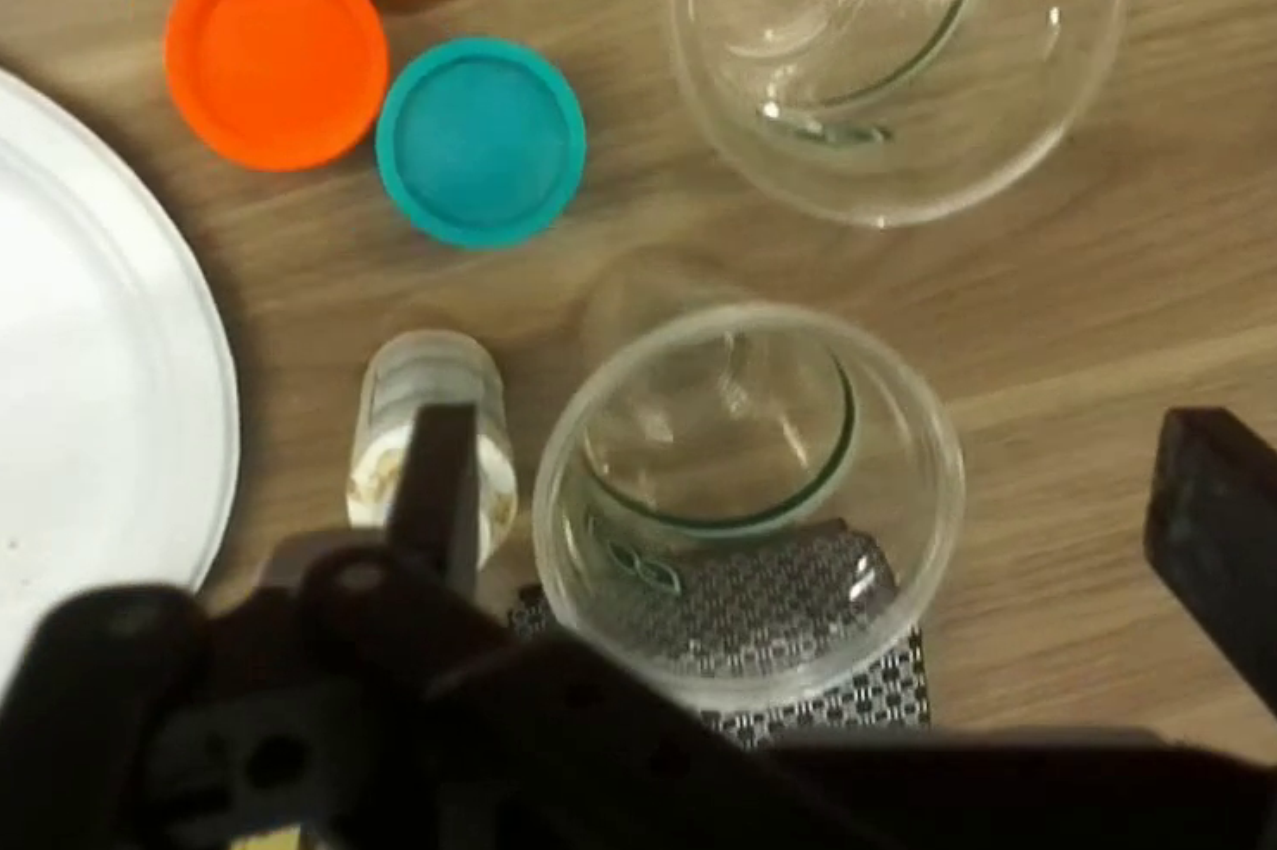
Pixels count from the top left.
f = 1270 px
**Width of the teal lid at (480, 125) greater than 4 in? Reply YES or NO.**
NO

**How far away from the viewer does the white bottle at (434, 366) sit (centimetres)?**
34.1 cm

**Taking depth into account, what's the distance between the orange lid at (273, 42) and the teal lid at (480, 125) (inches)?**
2.1 in

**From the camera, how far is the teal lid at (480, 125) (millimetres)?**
309 mm

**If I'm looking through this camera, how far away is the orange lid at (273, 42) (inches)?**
11.6 in

